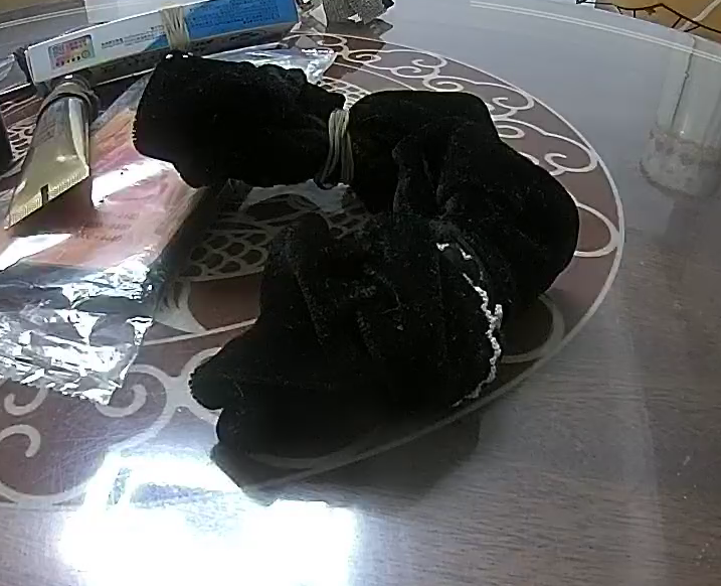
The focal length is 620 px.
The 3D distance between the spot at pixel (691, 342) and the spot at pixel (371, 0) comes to thirty-one centimetres.
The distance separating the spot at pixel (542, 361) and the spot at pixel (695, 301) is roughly seven centimetres.
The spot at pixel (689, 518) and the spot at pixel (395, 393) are eight centimetres apart.
